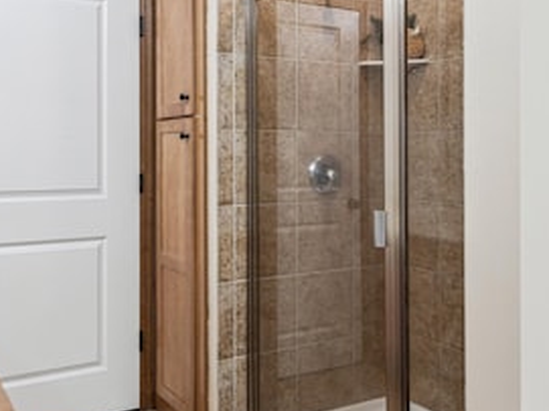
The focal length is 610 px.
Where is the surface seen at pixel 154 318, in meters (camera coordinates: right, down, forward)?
(-0.56, 0.52, 2.89)

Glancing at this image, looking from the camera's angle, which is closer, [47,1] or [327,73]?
[327,73]

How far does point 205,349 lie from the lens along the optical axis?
8.15ft

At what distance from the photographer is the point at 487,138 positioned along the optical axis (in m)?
1.21

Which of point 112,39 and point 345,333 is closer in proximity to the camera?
point 345,333

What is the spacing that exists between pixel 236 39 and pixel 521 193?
151cm

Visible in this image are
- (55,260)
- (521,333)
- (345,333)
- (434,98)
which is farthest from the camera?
(55,260)

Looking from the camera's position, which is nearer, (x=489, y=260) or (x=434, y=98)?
(x=489, y=260)

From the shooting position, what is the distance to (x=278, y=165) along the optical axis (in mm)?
2371

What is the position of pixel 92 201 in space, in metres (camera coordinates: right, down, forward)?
(-0.82, -0.02, 2.71)

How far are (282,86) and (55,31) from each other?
3.45 feet

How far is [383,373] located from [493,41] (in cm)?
114

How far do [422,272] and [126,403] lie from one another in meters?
1.63

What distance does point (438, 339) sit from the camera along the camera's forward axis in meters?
1.97

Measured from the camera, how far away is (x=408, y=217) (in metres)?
1.86

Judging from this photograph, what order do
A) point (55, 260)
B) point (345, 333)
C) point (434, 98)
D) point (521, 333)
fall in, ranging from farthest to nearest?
point (55, 260), point (345, 333), point (434, 98), point (521, 333)

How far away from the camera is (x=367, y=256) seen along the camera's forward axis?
79.9 inches

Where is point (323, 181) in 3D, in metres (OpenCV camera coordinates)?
(0.17, -0.09, 2.20)

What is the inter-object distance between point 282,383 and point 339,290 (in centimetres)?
49

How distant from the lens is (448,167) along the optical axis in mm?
1842

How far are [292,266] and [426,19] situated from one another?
1.03 metres

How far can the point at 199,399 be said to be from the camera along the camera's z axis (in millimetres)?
2504

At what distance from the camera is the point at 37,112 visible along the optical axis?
2542 millimetres
